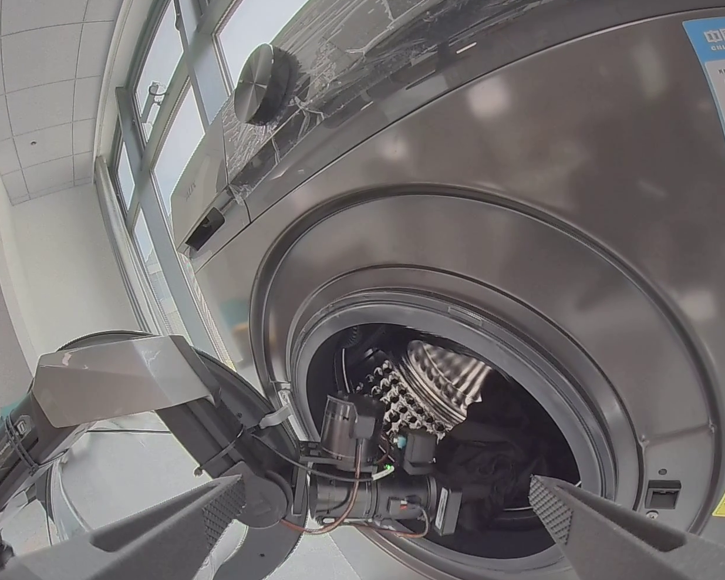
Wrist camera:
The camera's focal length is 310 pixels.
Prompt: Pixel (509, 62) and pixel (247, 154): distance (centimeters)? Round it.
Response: around 19 centimeters

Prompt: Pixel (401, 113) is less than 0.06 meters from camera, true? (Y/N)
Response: N

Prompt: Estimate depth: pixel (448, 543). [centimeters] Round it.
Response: around 27 centimeters

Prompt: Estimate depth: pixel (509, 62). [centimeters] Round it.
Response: around 11 centimeters

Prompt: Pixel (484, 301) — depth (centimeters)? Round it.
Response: around 16 centimeters

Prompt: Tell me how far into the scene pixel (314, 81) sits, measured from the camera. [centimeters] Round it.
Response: around 17 centimeters

